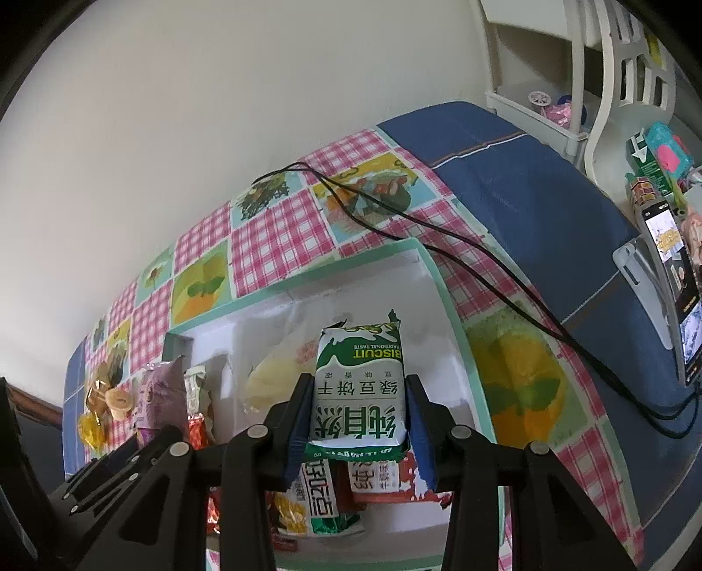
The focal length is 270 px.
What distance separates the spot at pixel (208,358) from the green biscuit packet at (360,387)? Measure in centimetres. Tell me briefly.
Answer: About 21.7 centimetres, straight-line.
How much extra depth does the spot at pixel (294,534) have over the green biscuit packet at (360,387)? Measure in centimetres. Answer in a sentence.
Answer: The spot at pixel (294,534) is 2.9 centimetres farther back.
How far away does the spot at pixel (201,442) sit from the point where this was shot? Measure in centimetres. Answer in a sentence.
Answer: The spot at pixel (201,442) sits about 18.9 centimetres away.
